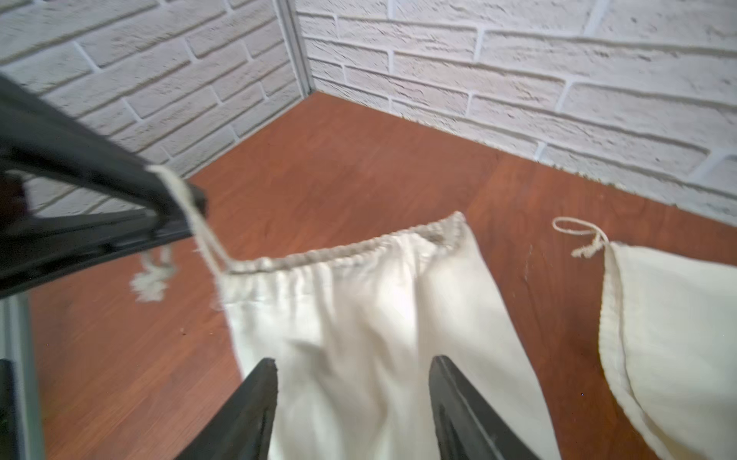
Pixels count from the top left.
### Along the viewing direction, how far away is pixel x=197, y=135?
From where the picture was taken, pixel x=197, y=135 is about 60.9 centimetres away.

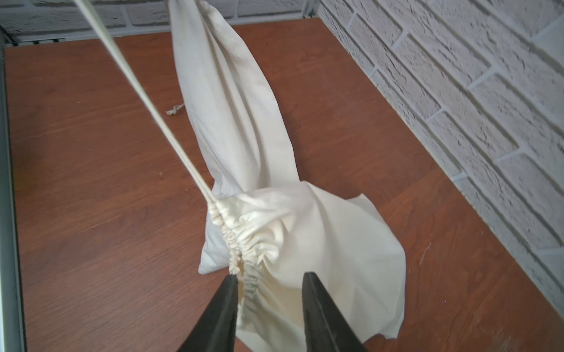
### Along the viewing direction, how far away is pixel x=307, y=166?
From where the picture was taken, pixel x=307, y=166 is about 37.1 centimetres away.

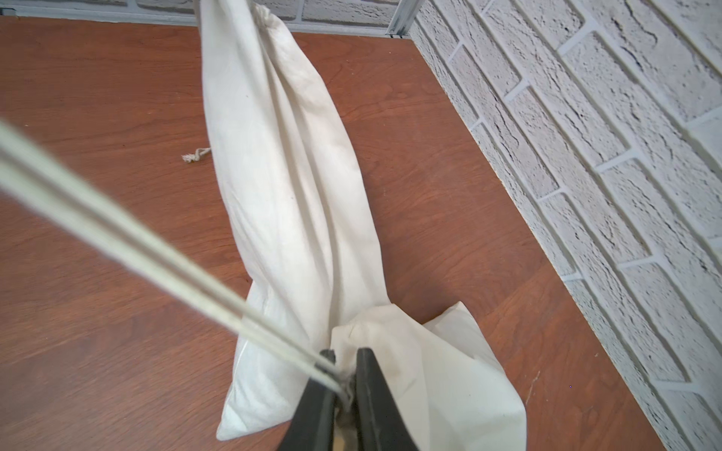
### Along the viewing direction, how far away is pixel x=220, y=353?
From where the picture was taken, pixel x=220, y=353 is about 22.8 centimetres away.

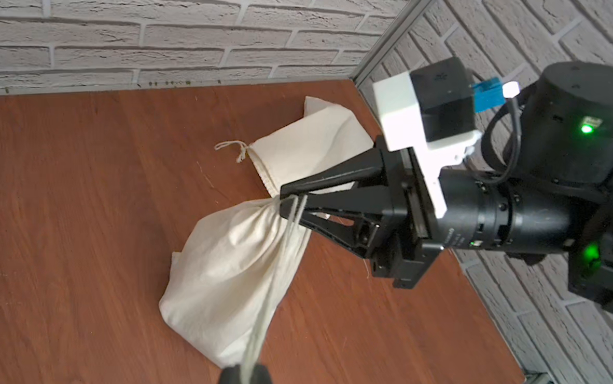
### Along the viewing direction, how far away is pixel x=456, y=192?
From where the picture was taken, pixel x=456, y=192 is about 26.5 centimetres away.

